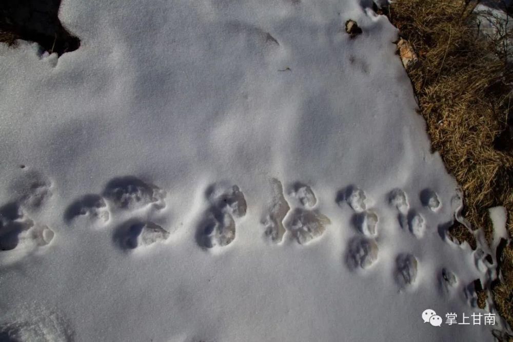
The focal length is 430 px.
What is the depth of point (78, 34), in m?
1.017
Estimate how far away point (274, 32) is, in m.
1.120
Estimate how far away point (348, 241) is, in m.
1.059
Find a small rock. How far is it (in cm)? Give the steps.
Location: (407, 55)
Opposite edges: (400, 38), (413, 68)
Span in pixels = sqrt((413 - 400)**2 + (68 - 38)**2) = 33 px
True span ~ 9.0 cm
Distance = focal length * true span / span in pixels = 430 * 9.0 / 33 = 117.3 cm
